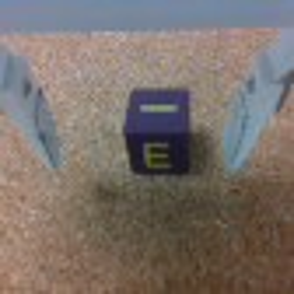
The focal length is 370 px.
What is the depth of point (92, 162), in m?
0.231
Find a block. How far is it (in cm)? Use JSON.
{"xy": [155, 124], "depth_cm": 19.5}
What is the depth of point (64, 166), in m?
0.231
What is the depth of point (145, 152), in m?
0.204
